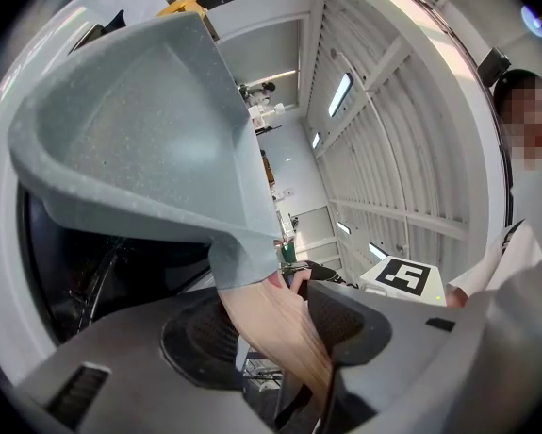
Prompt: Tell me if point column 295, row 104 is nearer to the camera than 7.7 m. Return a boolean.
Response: true

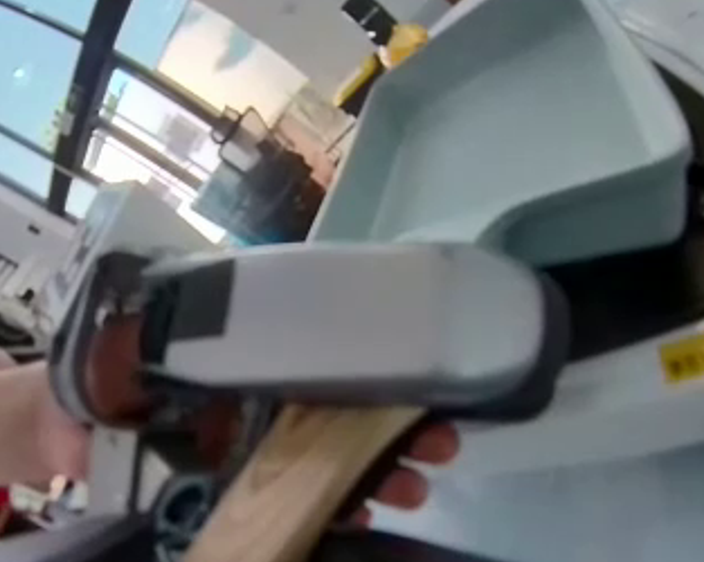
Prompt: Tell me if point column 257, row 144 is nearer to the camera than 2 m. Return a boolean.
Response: false

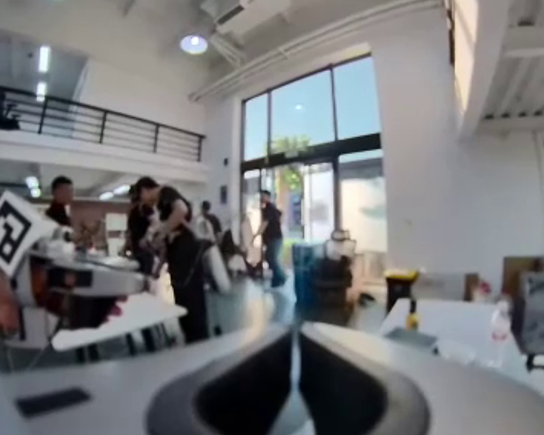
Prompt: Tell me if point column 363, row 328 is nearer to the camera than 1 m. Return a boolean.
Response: false

